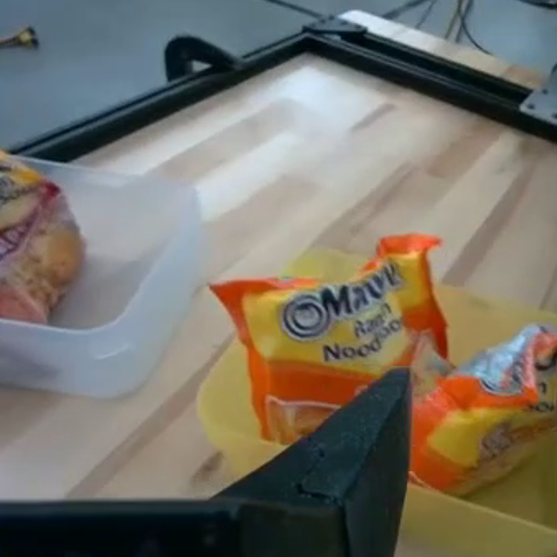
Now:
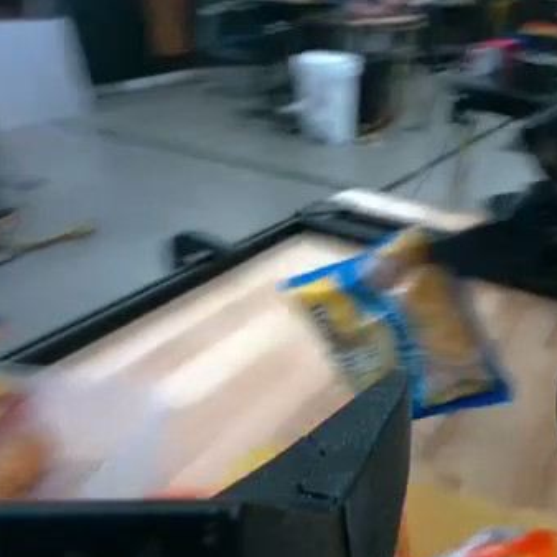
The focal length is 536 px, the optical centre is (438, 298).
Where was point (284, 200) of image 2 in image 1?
[259, 24]
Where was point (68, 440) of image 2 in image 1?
[98, 241]
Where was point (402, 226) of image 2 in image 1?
[413, 58]
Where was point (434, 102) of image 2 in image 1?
out of view
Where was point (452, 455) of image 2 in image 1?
[477, 282]
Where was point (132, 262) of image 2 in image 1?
[91, 81]
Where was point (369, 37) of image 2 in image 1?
out of view
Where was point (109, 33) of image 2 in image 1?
out of view
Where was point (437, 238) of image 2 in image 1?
moved
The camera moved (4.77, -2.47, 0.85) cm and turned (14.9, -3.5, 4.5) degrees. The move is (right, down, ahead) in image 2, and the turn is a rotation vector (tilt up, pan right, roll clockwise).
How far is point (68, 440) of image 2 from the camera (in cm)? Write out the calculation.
Match in image 1: (98, 241)
Lens distortion: small
Without the rotation = (98, 241) rotated by (-14.9, 3.5, -4.5) degrees = (141, 406)
Parallax in x = 141 - 68 = 73 px
Pixels from centre = 141 - 438 = -297 px
Depth = (focal length * move right - pixels from centre * move ahead) / parallax = (536 * 4.77 - (-297) * 0.85) / 73 = (2556.72 - (-252.45)) / 73 = 2809.17 / 73 = 38.5 cm
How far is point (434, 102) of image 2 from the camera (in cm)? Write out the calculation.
Match in image 1: out of view, so can't triangulate
Depth ~ 477.6 cm
